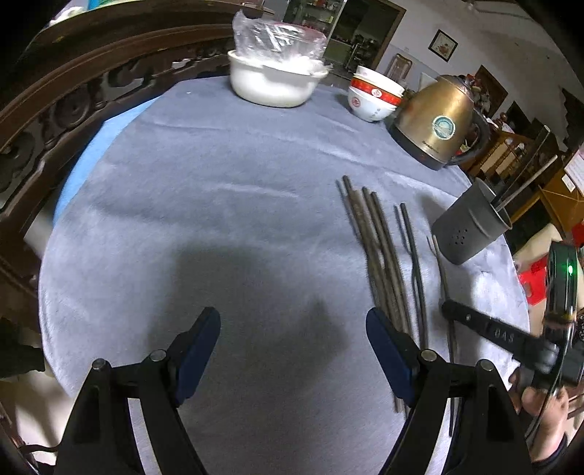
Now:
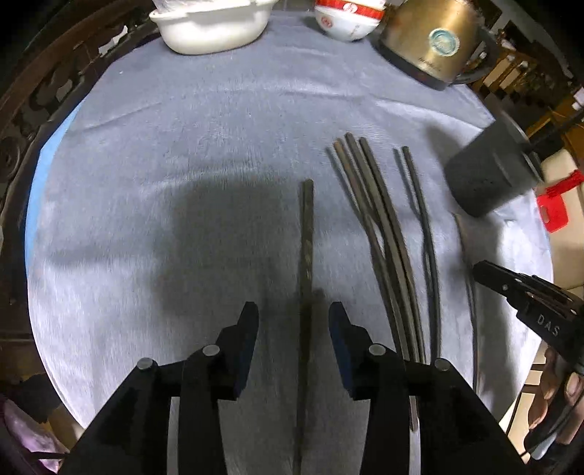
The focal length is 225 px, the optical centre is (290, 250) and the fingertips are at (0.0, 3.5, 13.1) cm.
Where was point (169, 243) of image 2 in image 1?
[206, 228]
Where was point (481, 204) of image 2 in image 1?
[460, 254]
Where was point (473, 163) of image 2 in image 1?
[452, 216]
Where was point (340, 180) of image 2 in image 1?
[350, 220]
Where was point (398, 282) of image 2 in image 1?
[392, 292]
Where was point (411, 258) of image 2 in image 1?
[403, 278]
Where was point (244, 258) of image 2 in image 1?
[259, 255]
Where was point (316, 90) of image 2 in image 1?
[343, 155]
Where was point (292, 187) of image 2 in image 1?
[314, 216]
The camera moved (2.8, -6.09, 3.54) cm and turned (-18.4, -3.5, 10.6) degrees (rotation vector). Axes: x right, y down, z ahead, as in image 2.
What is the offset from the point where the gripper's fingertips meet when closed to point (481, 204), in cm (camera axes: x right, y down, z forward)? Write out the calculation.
Match in image 1: (460, 254)
Lens distortion: large, but it mostly cancels out here
Without the rotation = (460, 254) rotated by (18.4, 3.5, -10.6) degrees = (487, 140)
Parallax in y = 140 - 204 = -64 px
Pixels from centre = 140 - 250 = -110 px
Depth = (focal length * move down - pixels from centre * move ahead) / parallax = (225 * (-6.09) - (-110) * 3.54) / (-64) = (-1370.25 - (-389.4)) / (-64) = -980.85 / (-64) = 15.3 cm
Right of the camera ≈ 18.2 cm
Down from the camera ≈ -4.4 cm
Offset = (right, down, depth) - fingertips = (18.2, -4.4, 15.3) - (0.0, 3.5, 13.1) = (18.2, -7.9, 2.2) cm
Would the fingertips close on that exact spot? no
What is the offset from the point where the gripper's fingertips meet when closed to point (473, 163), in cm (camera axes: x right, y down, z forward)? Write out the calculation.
Match in image 1: (452, 216)
Lens distortion: too large to triangulate
Depth ≈ 14.1 cm
Right of the camera ≈ 16.6 cm
Down from the camera ≈ -7.8 cm
Offset = (right, down, depth) - fingertips = (16.6, -7.8, 14.1) - (0.0, 3.5, 13.1) = (16.6, -11.3, 1.0) cm
Would the fingertips close on that exact spot? no
